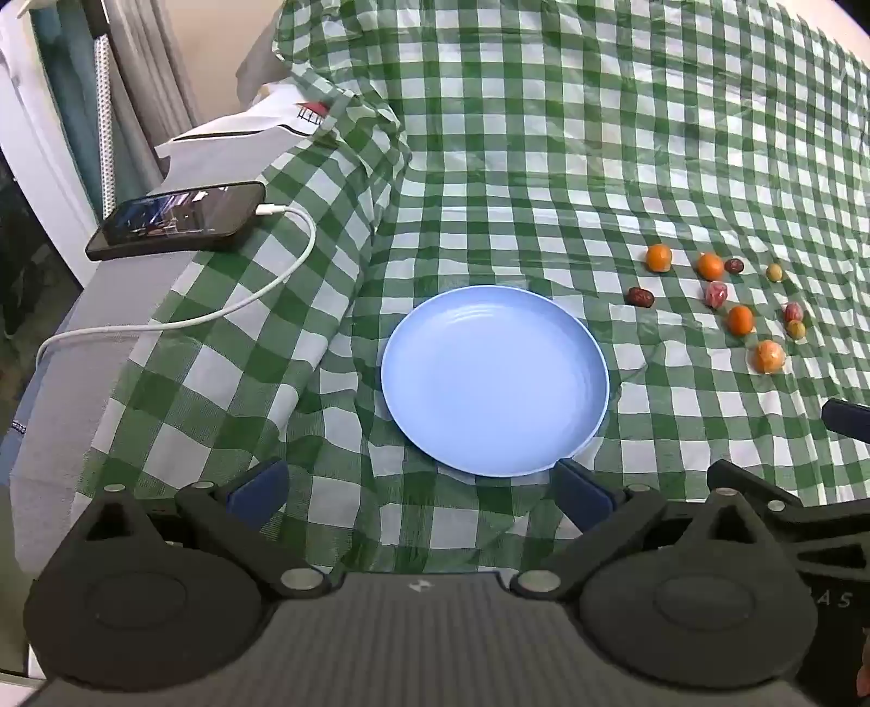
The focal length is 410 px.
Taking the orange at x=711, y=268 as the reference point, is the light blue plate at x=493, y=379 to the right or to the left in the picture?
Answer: Left.
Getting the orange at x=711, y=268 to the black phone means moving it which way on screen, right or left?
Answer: Left.
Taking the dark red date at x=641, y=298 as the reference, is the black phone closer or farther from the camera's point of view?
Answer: Closer.
